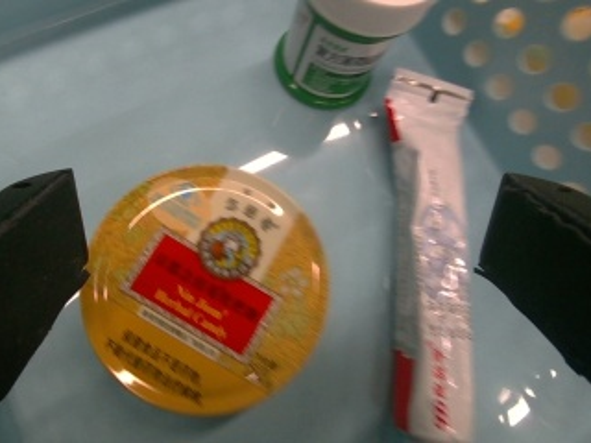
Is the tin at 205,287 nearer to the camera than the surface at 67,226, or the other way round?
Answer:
surface at 67,226
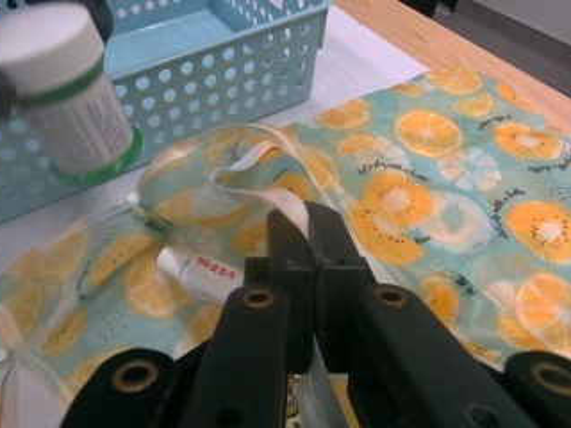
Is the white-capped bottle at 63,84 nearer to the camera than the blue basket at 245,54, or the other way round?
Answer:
white-capped bottle
